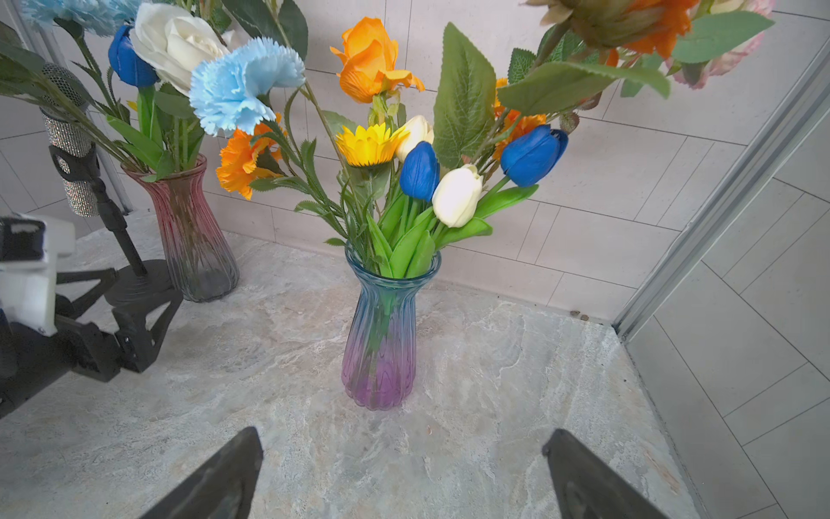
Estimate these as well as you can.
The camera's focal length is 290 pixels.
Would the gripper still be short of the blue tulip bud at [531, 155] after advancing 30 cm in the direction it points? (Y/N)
N
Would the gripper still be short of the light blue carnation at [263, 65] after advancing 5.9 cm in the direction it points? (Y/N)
Y
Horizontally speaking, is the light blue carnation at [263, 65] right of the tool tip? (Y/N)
N
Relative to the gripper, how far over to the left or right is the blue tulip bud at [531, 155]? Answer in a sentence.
The side offset from the fingertips to the blue tulip bud at [531, 155] works out to 3.4 in right.
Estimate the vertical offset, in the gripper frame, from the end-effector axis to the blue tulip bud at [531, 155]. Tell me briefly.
It's 2.6 in up.
